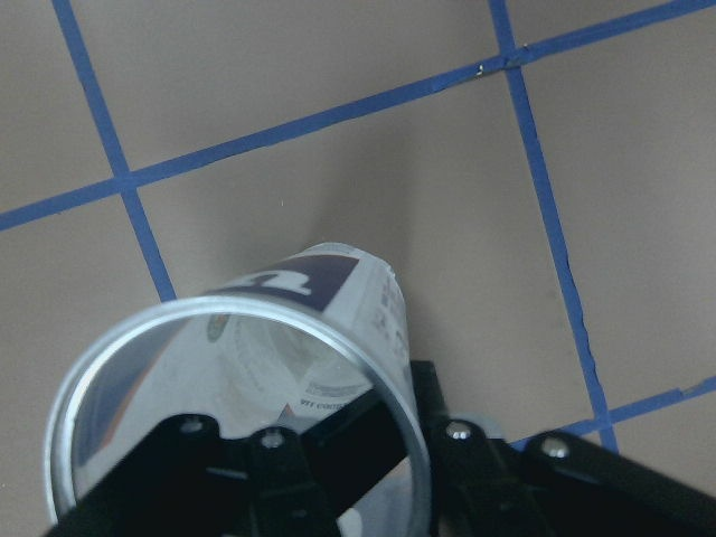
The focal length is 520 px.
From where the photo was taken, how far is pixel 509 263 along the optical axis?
1.074 ft

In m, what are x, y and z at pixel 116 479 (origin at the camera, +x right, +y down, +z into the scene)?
(-0.046, 0.039, 0.097)

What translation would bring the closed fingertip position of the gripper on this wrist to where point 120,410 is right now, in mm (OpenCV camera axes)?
(-94, 9, 15)

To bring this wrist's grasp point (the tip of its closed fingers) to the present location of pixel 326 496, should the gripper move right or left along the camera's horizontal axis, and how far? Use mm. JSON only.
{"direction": "left", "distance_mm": 18}

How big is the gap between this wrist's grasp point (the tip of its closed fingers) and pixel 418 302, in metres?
0.17

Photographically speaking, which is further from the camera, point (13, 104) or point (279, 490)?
point (13, 104)

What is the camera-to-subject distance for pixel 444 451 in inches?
4.29

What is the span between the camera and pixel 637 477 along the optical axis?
0.323ft

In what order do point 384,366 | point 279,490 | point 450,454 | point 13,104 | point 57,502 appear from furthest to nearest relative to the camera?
1. point 13,104
2. point 57,502
3. point 384,366
4. point 450,454
5. point 279,490

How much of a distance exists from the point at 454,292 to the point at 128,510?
0.849 ft

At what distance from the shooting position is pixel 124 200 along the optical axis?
312 mm

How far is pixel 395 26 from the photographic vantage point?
308 millimetres

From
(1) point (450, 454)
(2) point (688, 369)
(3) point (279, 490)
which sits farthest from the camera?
(2) point (688, 369)

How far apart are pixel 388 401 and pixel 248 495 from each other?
43mm

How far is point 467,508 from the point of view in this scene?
0.09m

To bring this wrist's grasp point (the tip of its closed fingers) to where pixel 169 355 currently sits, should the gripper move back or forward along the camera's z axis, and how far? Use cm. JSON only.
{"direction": "forward", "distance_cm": 2.4}

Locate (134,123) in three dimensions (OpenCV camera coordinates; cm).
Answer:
(-13.7, -8.4, 30.7)

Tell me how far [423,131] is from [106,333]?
8.81 inches

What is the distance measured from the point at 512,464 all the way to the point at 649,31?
1.026ft

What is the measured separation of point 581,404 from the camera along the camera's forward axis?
1.117 feet

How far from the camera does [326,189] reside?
0.32m

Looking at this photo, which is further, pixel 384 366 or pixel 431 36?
pixel 431 36

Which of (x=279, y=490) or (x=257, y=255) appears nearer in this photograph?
(x=279, y=490)

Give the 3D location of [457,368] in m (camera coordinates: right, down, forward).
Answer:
(0.057, 0.065, 0.334)

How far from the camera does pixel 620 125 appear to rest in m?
0.32

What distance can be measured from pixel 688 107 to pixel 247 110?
0.27 m

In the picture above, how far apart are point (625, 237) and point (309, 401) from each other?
22.4cm
